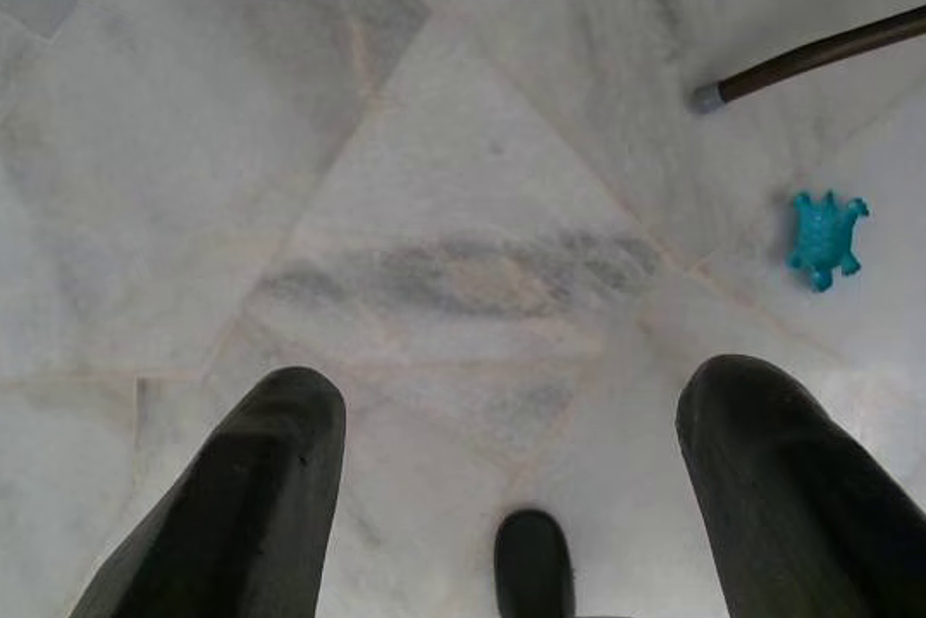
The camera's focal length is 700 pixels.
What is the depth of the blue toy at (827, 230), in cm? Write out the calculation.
Physical size ~ 9.1 cm
Endpoints: (821, 291), (832, 194)
Apparent size = sqrt((832 - 821)**2 + (291 - 194)**2) = 98 px
Distance from the camera = focal length * physical size / apparent size = 700 * 9.1 / 98 = 65.0 cm
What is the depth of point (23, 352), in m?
0.688
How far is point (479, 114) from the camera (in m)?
0.675
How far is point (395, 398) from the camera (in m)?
0.664
